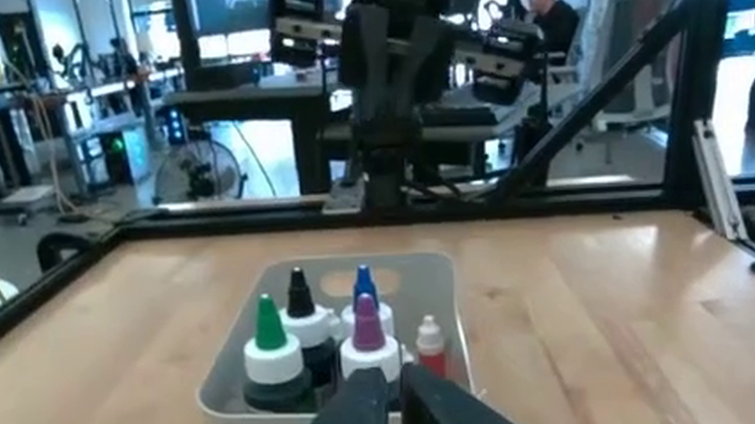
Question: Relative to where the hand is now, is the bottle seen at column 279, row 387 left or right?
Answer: left

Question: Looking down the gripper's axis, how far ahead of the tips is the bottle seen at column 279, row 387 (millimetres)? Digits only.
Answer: 143

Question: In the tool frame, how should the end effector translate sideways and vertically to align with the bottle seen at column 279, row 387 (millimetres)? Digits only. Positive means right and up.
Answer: (-36, -86)

